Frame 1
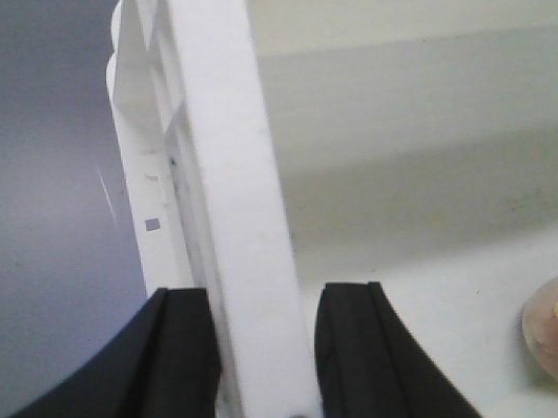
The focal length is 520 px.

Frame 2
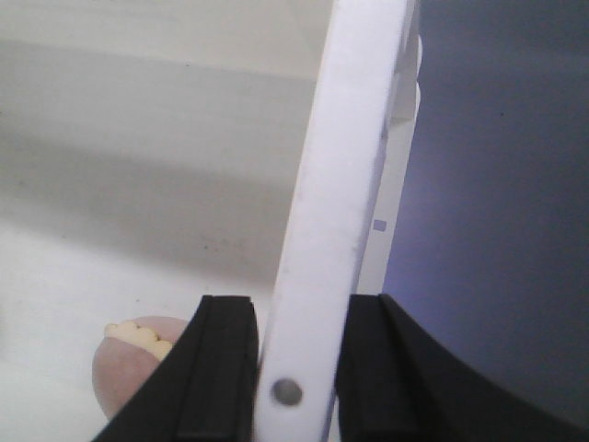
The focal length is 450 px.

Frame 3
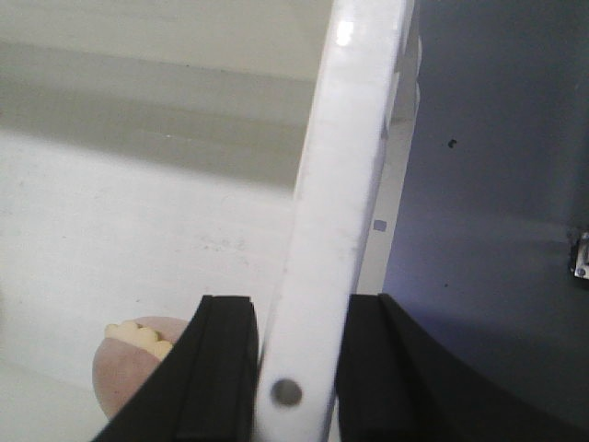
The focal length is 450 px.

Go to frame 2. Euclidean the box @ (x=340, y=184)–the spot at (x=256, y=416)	4.5 cm.
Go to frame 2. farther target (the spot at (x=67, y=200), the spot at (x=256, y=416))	The spot at (x=67, y=200).
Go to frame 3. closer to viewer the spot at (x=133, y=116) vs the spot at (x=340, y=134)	The spot at (x=340, y=134).
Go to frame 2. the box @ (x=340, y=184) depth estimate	9.0 cm.
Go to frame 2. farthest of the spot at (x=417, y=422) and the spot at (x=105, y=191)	The spot at (x=105, y=191).
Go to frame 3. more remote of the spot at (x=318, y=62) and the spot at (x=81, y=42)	The spot at (x=81, y=42).
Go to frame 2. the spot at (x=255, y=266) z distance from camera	31.8 cm.
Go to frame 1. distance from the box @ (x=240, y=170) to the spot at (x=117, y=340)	3.6 cm.
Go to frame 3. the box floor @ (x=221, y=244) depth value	32.7 cm.
